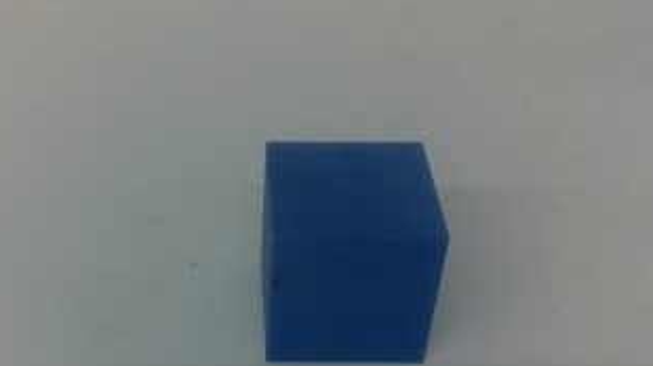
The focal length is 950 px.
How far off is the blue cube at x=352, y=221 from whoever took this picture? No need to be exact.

26 centimeters

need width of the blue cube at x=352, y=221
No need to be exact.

5 centimeters

